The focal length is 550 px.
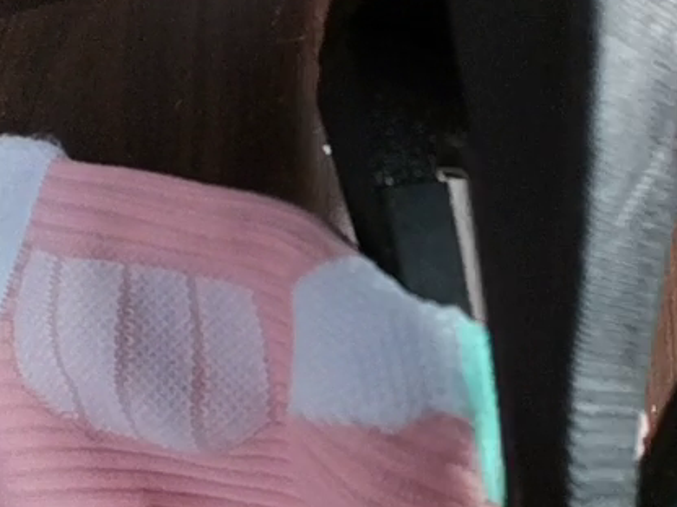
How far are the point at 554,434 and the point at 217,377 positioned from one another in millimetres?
76

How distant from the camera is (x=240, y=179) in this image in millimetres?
152

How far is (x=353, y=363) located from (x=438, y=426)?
0.62 inches

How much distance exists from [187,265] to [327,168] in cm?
6.9

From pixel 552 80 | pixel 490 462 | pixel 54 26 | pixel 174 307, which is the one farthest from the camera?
pixel 54 26

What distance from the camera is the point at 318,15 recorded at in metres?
0.168

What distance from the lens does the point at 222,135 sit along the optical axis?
0.152 m

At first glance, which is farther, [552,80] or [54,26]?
[54,26]

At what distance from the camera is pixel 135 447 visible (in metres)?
0.111

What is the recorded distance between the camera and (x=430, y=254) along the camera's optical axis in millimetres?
81

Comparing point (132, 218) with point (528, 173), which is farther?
point (132, 218)

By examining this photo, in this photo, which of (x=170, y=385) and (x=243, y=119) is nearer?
(x=170, y=385)

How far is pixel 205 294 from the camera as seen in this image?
0.103 metres

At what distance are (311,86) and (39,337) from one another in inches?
4.12

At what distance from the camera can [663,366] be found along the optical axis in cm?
20.0

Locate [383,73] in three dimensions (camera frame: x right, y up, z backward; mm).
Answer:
(6, 27, -78)

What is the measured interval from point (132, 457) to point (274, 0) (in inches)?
5.41

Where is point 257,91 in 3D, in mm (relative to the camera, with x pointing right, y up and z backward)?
(-25, 48, -157)

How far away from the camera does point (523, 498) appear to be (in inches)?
1.78

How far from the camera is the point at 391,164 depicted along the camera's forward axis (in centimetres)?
7.9

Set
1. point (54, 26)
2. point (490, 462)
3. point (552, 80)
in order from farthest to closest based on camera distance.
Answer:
point (54, 26), point (490, 462), point (552, 80)

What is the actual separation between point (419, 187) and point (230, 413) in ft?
0.192

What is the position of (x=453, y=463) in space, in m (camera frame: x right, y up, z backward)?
(0.016, -0.030, -0.072)
